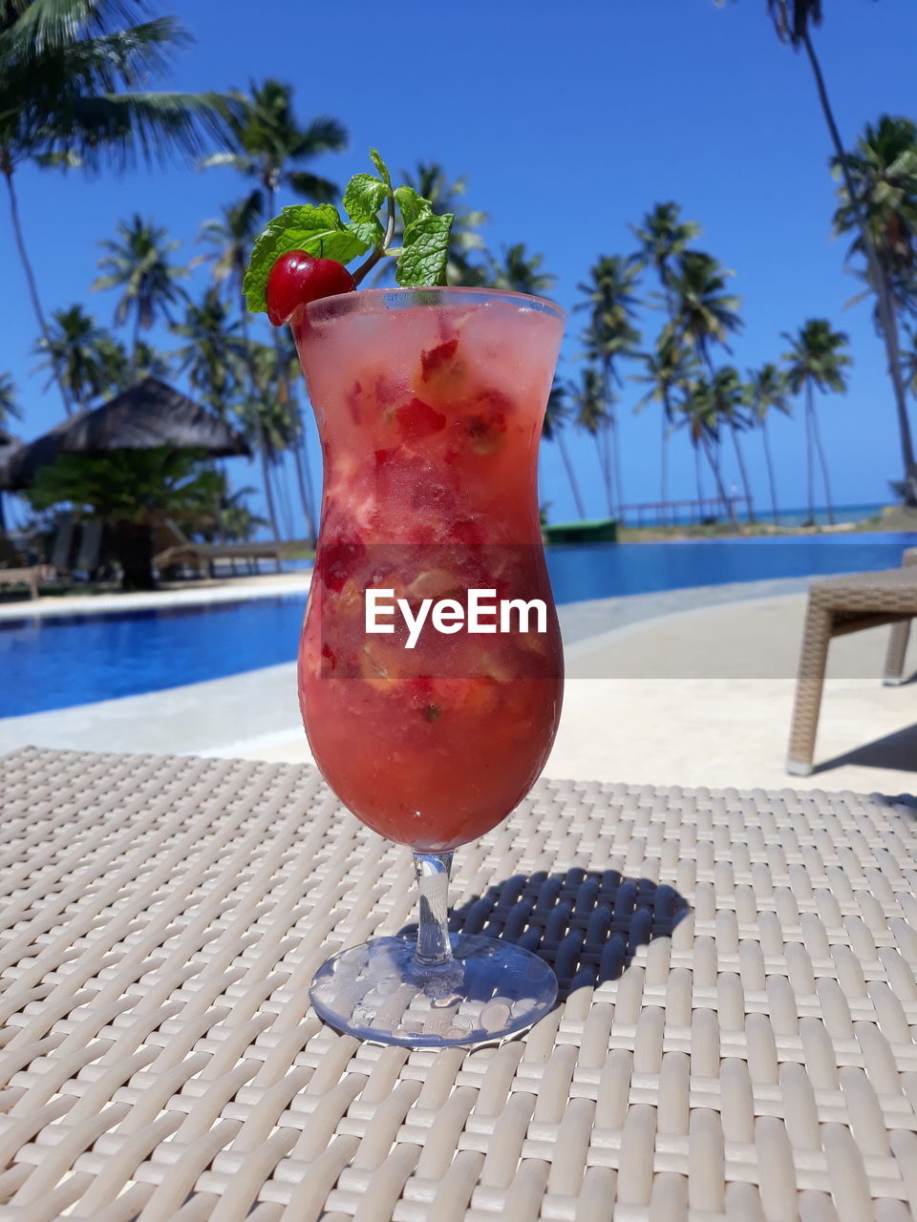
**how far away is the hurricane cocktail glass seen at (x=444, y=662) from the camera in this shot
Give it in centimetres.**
The hurricane cocktail glass seen at (x=444, y=662) appears at a camera distance of 33.4cm.

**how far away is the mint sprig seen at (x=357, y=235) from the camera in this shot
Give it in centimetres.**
The mint sprig seen at (x=357, y=235) appears at a camera distance of 36.2cm.

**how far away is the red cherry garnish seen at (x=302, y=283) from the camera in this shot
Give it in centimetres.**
The red cherry garnish seen at (x=302, y=283) appears at a camera distance of 34.7cm.

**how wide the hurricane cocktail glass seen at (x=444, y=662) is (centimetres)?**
The span of the hurricane cocktail glass seen at (x=444, y=662) from edge to edge is 6.5cm.

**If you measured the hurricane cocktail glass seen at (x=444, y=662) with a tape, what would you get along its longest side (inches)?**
End to end, the hurricane cocktail glass seen at (x=444, y=662) spans about 7.7in.

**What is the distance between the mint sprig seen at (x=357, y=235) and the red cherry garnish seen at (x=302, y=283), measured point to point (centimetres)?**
As the crow flies, the mint sprig seen at (x=357, y=235) to the red cherry garnish seen at (x=302, y=283) is 2.6cm.

